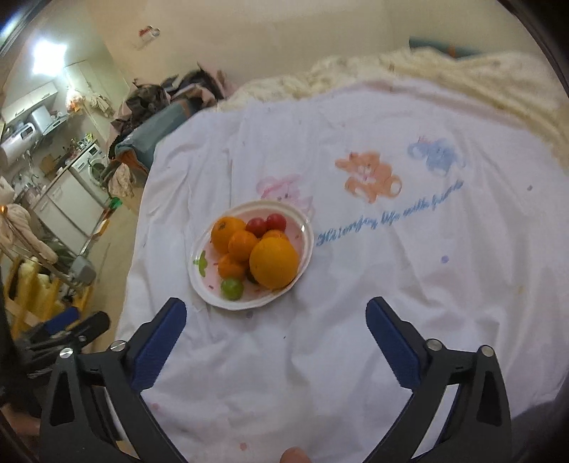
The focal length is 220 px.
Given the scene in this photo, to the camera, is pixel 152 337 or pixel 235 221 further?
pixel 235 221

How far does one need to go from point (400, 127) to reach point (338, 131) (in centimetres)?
15.4

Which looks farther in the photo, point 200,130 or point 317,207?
point 200,130

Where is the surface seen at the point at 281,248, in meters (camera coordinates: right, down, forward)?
(0.006, 0.013, 0.254)

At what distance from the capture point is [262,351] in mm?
234

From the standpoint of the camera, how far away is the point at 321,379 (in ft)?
0.588

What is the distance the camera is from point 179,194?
0.487 metres

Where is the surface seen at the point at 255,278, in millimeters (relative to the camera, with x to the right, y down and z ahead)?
(-26, 51, 267)

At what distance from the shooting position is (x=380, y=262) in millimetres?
253

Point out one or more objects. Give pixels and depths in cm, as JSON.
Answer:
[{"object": "white plate", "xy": [199, 285], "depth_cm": 30.1}, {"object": "green fruit", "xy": [232, 289], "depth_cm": 28.0}, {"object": "fluffy cream blanket", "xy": [409, 71], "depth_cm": 60.9}, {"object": "sheet", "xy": [356, 285], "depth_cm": 24.0}]

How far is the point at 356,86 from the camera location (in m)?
0.622

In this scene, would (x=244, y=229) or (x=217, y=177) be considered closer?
(x=244, y=229)

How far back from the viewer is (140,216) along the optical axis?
1.563ft

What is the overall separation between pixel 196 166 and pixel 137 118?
48.3 cm

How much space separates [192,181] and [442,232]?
1.748 feet

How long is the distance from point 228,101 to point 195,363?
3.121 ft

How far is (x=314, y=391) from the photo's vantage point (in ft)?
0.565
